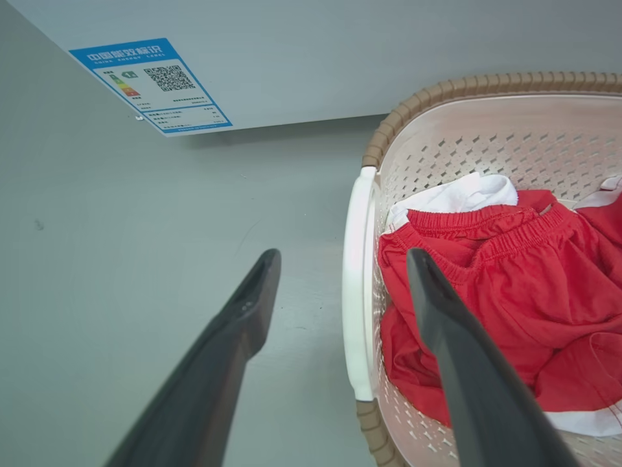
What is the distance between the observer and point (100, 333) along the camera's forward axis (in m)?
0.310

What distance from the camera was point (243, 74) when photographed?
248mm

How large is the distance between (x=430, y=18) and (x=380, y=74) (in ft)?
0.187

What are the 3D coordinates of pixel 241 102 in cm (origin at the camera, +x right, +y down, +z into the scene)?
(-5.9, -11.2, 27.9)

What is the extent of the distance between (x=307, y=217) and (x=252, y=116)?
0.346 ft

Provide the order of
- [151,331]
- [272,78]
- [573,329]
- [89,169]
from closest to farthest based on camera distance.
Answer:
[573,329], [272,78], [151,331], [89,169]

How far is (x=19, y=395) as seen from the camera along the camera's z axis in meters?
0.302

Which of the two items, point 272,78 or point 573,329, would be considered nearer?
point 573,329

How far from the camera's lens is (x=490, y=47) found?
0.707ft

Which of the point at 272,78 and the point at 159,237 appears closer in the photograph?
the point at 272,78

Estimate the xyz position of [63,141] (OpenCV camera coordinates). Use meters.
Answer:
(-0.271, -0.101, 0.367)

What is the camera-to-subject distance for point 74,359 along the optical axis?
306mm

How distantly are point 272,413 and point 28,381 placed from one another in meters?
0.237

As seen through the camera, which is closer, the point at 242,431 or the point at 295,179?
the point at 242,431

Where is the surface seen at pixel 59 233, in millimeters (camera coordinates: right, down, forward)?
(-257, 0, 341)

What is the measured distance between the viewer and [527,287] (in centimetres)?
20.7

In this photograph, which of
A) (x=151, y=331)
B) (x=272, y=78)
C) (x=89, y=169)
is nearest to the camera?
(x=272, y=78)

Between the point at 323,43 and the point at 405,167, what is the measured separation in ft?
0.343

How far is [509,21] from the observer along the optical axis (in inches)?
7.62

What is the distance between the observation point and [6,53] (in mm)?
409

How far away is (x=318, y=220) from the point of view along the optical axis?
313mm

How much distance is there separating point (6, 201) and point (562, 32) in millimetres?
534

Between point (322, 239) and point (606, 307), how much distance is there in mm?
232
